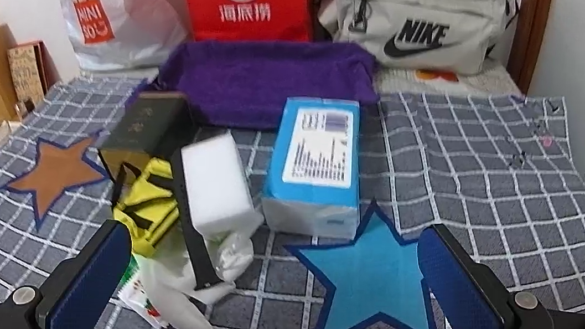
A tray lid slides in from the camera's right side. Which is hidden last: the blue tissue pack or the white sponge block at x=219, y=198?
a) the white sponge block b) the blue tissue pack
a
If the two objects switched spots, which would shift right in the camera's view, the white sponge block at x=219, y=198 or the blue tissue pack?
a) the white sponge block b) the blue tissue pack
a
